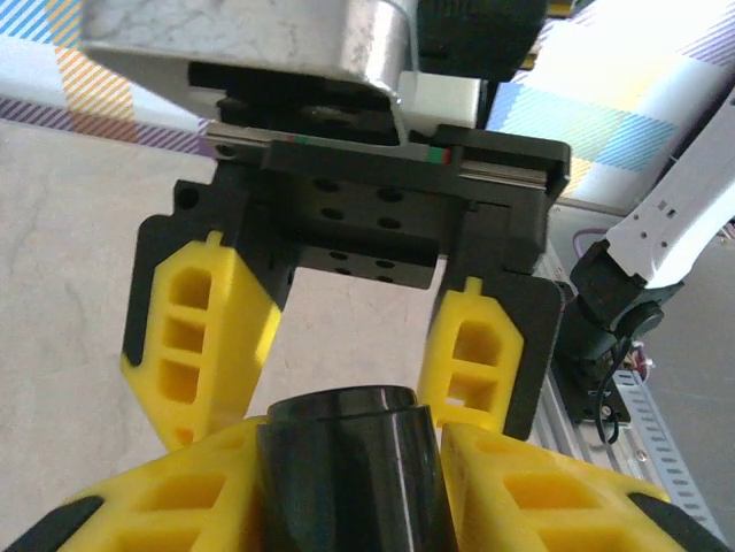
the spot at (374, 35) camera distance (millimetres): 51
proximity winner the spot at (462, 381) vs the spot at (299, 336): spot at (462, 381)
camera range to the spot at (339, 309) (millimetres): 488
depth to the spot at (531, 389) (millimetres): 101
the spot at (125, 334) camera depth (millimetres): 111
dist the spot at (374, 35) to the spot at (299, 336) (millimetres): 415
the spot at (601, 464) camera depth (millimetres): 438
